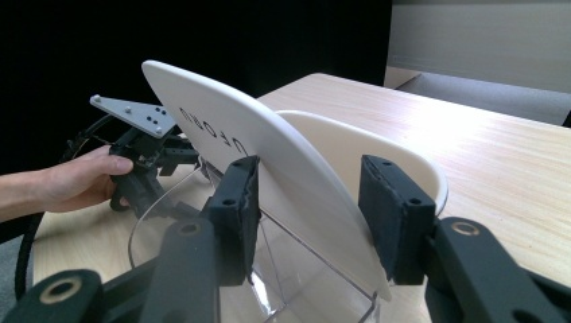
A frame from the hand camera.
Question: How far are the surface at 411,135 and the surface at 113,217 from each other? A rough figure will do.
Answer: 0.43 metres

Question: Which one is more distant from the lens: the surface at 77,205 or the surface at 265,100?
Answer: the surface at 265,100

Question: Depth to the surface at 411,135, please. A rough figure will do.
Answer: 0.43 metres

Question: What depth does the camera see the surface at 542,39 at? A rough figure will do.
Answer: 1.25 metres

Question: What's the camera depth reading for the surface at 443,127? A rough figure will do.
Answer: 0.43 metres

